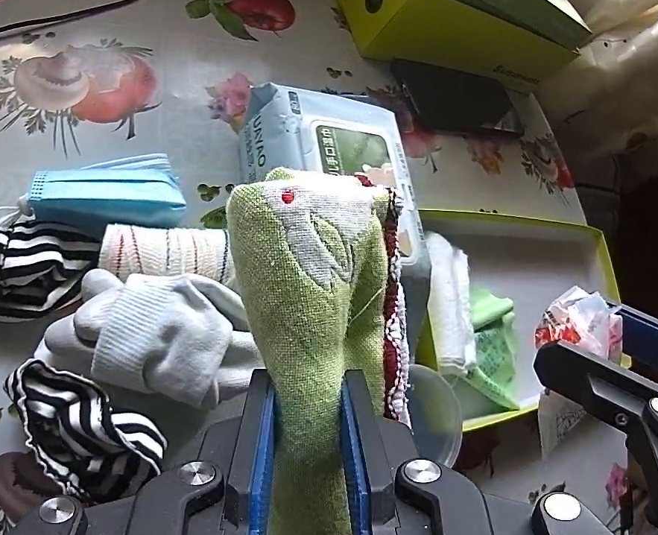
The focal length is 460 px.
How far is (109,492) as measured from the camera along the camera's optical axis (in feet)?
0.55

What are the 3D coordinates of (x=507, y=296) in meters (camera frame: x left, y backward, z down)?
(-0.154, -0.372, 0.025)

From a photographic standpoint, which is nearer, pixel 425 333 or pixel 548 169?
pixel 425 333

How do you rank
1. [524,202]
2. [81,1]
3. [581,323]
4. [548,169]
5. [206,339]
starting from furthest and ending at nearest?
[548,169] > [524,202] > [81,1] > [206,339] > [581,323]

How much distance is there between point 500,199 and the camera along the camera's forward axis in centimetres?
41.8

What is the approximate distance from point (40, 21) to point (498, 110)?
0.44m

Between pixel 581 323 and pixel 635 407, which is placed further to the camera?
pixel 581 323

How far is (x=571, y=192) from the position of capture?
0.49 m

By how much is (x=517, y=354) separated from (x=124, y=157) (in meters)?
0.33

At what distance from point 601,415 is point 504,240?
28.5 centimetres

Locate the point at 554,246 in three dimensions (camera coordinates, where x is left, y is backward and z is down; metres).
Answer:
(-0.232, -0.432, -0.022)

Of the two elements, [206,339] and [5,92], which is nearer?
[206,339]

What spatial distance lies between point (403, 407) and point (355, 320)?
1.22 inches

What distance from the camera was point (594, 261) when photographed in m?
0.45

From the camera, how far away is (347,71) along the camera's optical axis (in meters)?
0.38

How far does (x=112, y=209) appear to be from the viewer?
8.38 inches

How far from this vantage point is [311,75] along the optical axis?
1.157 feet

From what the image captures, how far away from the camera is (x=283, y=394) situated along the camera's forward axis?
0.11 m

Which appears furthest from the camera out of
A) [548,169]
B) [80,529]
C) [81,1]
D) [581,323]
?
[548,169]

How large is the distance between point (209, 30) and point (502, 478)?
16.77 inches

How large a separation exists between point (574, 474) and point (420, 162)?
0.33 metres

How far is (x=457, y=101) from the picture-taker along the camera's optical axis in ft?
1.39

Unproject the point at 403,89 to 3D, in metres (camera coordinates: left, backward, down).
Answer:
(-0.070, -0.398, -0.163)
